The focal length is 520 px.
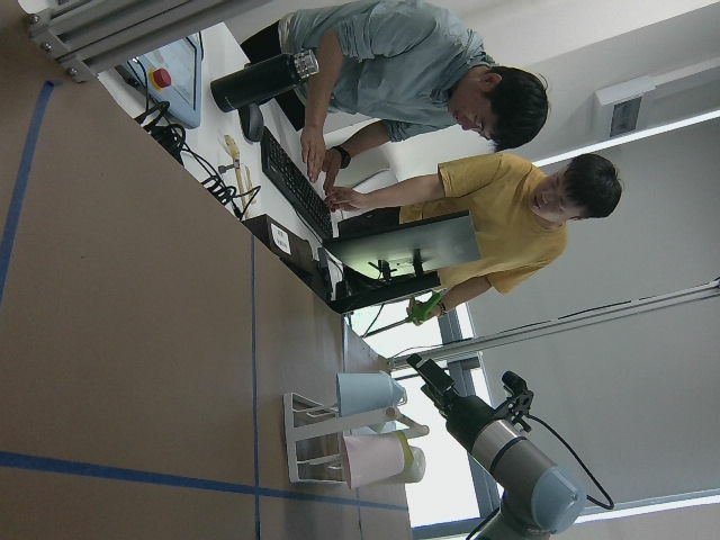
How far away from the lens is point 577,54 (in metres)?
2.23

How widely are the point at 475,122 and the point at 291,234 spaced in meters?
0.63

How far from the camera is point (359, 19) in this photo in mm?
1358

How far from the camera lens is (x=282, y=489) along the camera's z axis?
2.422ft

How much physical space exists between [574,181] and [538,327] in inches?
16.03

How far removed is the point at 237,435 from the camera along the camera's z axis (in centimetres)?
66.6

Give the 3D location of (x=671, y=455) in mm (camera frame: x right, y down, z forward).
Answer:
(1369, 803, 2296)

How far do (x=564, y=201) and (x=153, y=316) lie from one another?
1.22m

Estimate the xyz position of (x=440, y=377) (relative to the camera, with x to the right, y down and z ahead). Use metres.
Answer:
(0.128, 0.168, 0.839)

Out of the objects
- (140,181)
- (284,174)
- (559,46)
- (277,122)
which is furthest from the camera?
(559,46)

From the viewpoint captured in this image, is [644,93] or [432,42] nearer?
[432,42]

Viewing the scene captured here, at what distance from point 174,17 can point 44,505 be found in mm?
429

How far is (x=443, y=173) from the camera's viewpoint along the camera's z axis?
1.61m

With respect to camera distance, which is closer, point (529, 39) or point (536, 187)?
point (536, 187)

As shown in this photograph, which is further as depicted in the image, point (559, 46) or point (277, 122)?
point (559, 46)

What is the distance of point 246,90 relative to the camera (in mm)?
1098

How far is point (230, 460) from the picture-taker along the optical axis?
632mm

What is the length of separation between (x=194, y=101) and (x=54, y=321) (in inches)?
24.46

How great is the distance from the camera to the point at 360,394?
800 millimetres

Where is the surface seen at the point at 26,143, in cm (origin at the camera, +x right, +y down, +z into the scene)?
(-29.3, -11.4, 45.8)

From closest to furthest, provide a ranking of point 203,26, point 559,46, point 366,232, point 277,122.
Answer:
point 203,26, point 366,232, point 277,122, point 559,46

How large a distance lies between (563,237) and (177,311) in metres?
1.36

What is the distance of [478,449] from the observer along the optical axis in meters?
0.71
